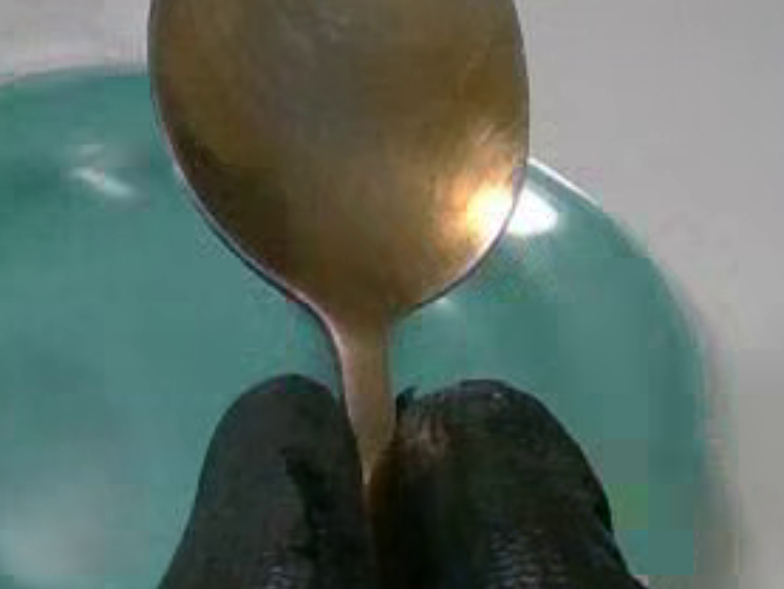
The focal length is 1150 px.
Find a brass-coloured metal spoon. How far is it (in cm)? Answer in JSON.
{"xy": [343, 55], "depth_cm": 12.0}
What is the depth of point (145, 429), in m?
0.243
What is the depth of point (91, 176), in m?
0.301
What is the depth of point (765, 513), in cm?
23.8
